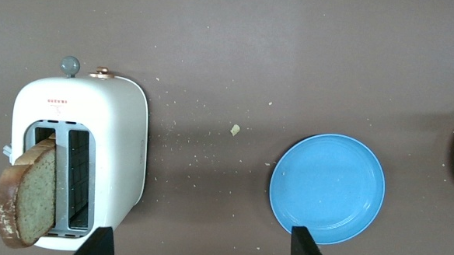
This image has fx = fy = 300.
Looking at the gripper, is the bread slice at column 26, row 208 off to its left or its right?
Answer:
left
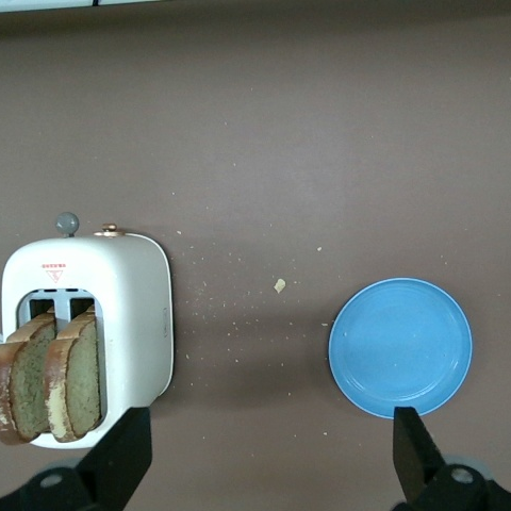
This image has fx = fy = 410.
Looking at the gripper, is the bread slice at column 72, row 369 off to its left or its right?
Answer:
left
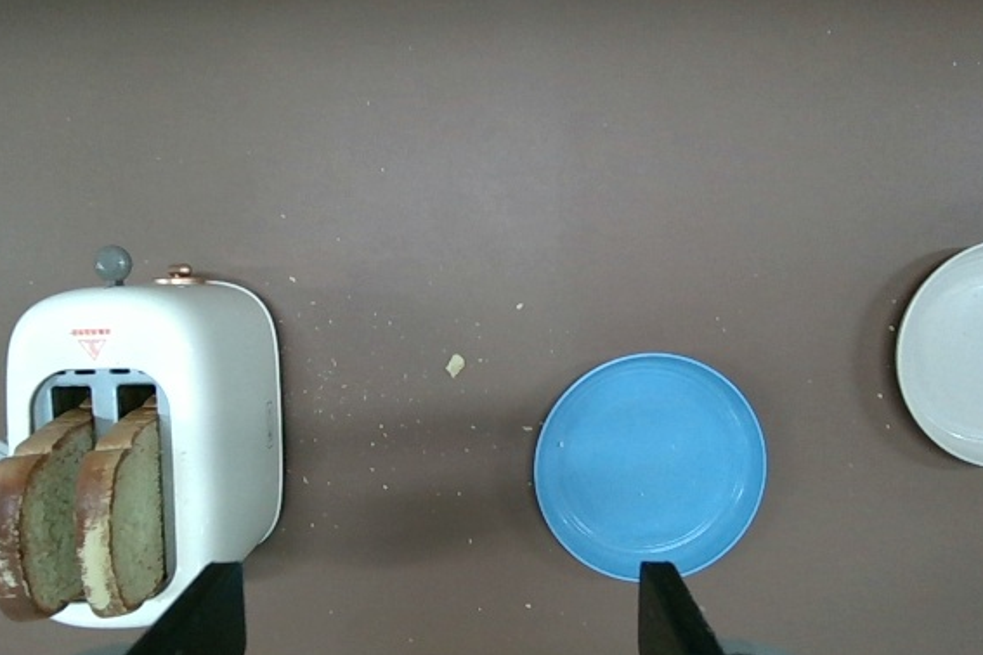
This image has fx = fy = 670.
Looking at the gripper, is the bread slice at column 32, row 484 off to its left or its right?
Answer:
left
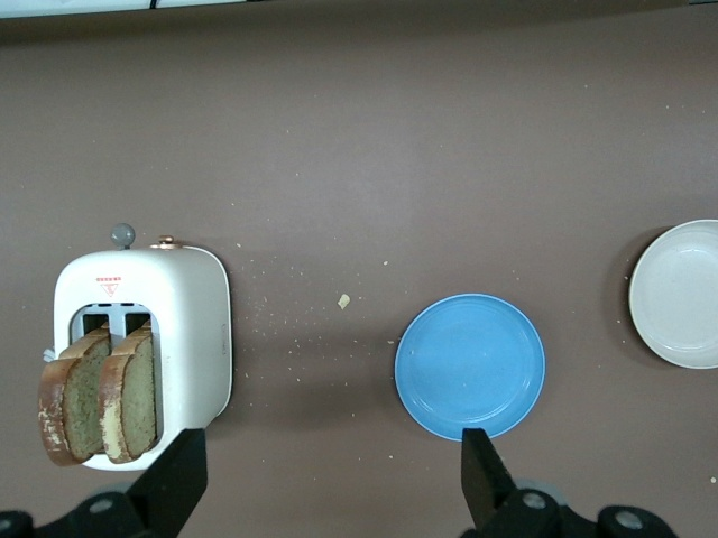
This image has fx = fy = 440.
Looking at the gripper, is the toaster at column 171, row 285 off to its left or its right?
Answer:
left
